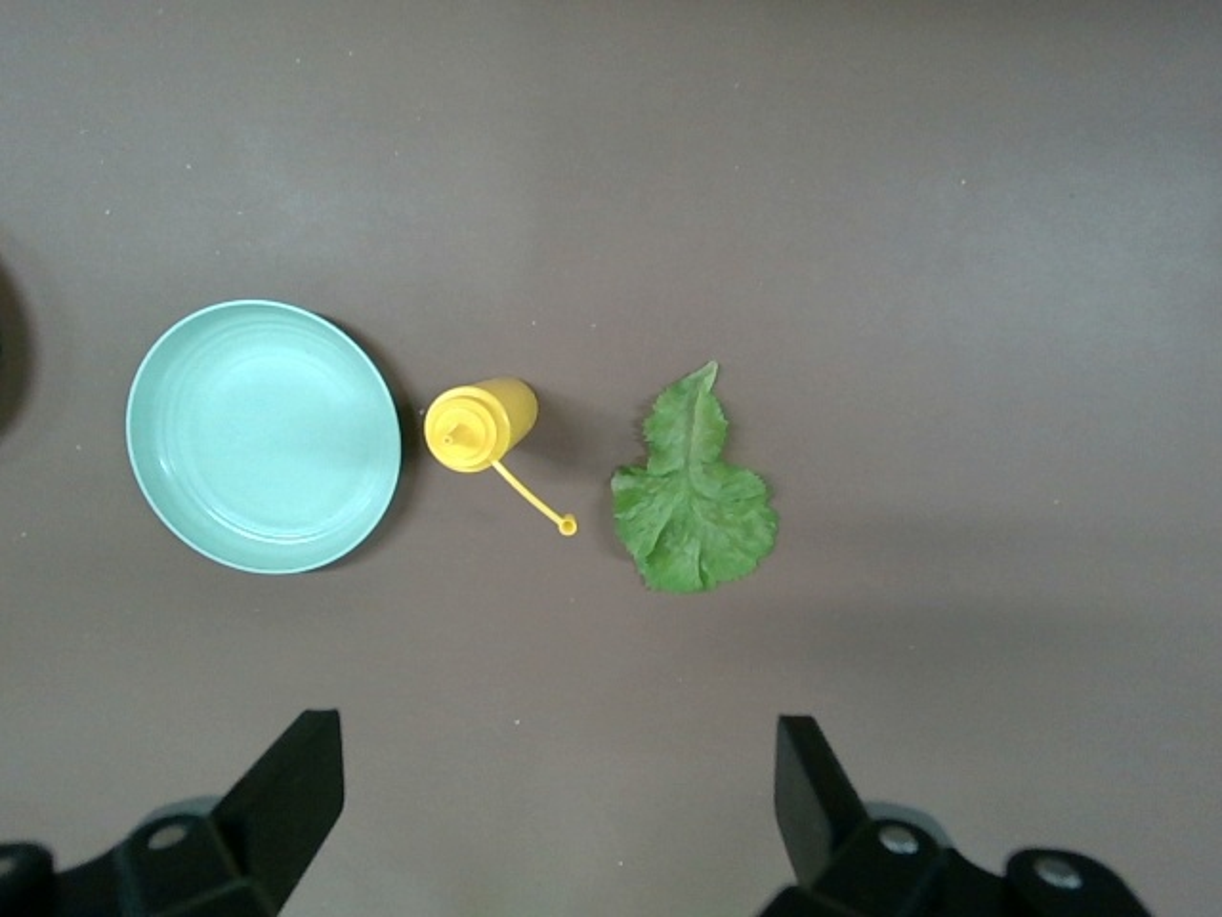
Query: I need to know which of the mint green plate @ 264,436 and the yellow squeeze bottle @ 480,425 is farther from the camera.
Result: Farther: the mint green plate
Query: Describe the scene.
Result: A mint green plate, a yellow squeeze bottle and a green leaf sit in a row on a plain grayish-brown surface. Two black gripper fingers are visible at the bottom, open and empty.
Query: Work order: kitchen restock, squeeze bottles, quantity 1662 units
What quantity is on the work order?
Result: 1662 units
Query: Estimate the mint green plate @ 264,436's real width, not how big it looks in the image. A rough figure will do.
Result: Just about 20cm.
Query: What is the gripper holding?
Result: The gripper isn't holding anything.
